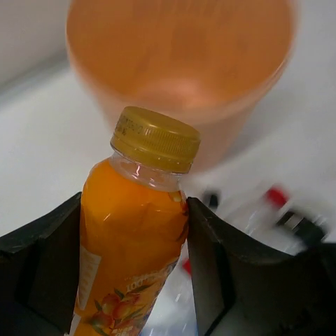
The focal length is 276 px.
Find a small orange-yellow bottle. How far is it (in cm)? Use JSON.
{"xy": [131, 238], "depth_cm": 11.3}
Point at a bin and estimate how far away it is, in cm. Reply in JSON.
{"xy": [232, 119], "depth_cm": 29.9}
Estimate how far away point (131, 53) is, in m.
0.429
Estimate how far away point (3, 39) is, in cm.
48.4
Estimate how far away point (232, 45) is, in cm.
40.5
